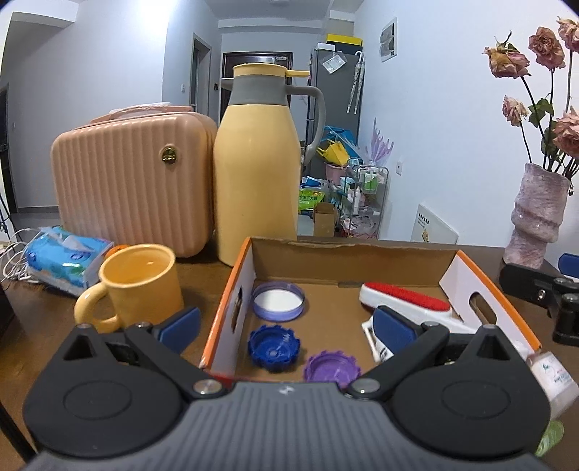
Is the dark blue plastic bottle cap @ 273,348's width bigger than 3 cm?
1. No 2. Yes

2

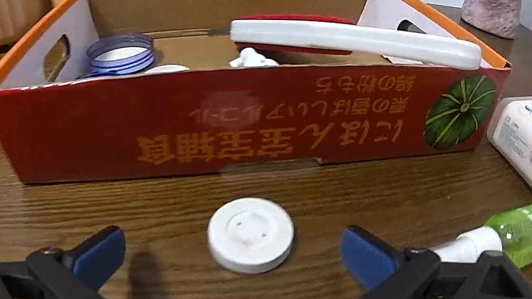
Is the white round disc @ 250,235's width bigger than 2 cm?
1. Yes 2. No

1

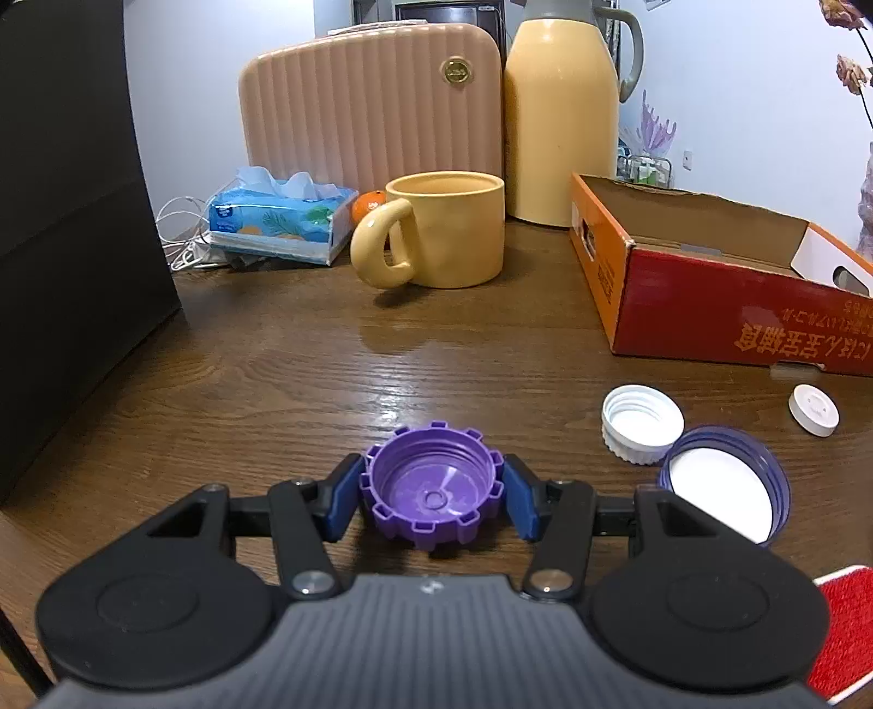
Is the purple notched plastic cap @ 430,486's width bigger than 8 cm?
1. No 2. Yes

1

